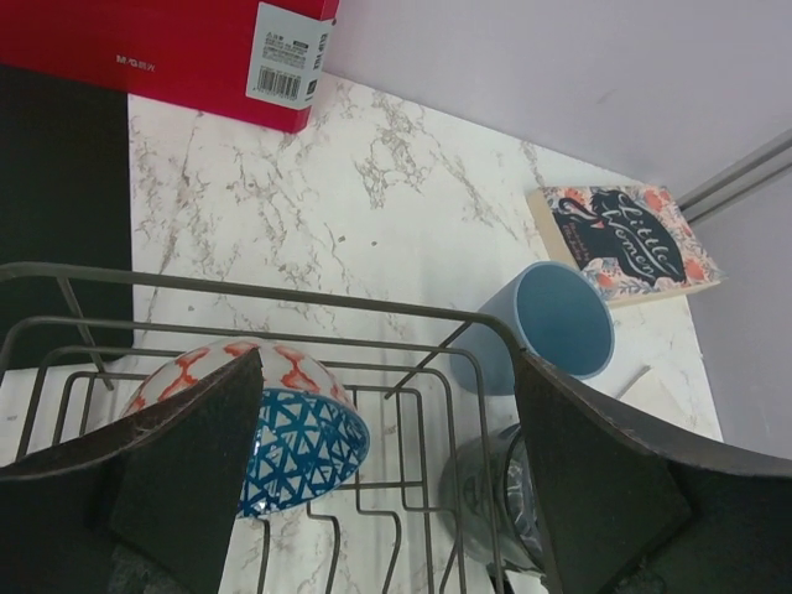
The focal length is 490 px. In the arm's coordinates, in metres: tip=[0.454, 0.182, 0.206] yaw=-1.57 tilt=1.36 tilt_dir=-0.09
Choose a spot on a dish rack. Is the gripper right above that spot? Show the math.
Dish rack: at (64, 275)
Spot straight below the gripper: (292, 447)
Error right in the image: about -0.111 m
Error up in the image: about 0.049 m
Image right, in the arm's axes = (cos(yaw), sin(yaw)) = (cos(-1.57), sin(-1.57)) = (0.001, -1.000)
Image up, in the arm's axes = (-sin(yaw), cos(yaw)) = (1.000, 0.001)
Move = error right * image right + error up * image up = -0.111 * (0.001, -1.000) + 0.049 * (1.000, 0.001) = (0.049, 0.111) m
New position = tip + move = (0.454, 0.182) + (0.049, 0.111) = (0.503, 0.293) m
Distance to move = sqrt(0.049^2 + 0.111^2) = 0.121 m
Lined up (within 0.02 m)? 0.121 >= 0.02, so no
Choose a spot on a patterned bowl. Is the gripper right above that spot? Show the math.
Patterned bowl: at (312, 433)
Spot straight below the gripper: (292, 447)
Error right in the image: about 0.009 m
Error up in the image: about 0.007 m
Image right, in the arm's axes = (cos(yaw), sin(yaw)) = (cos(-1.57), sin(-1.57)) = (0.001, -1.000)
Image up, in the arm's axes = (-sin(yaw), cos(yaw)) = (1.000, 0.001)
Move = error right * image right + error up * image up = 0.009 * (0.001, -1.000) + 0.007 * (1.000, 0.001) = (0.007, -0.009) m
New position = tip + move = (0.454, 0.182) + (0.007, -0.009) = (0.461, 0.173) m
Distance to move = sqrt(0.007^2 + (-0.009)^2) = 0.011 m
Lined up (within 0.02 m)? 0.011 < 0.02, so yes
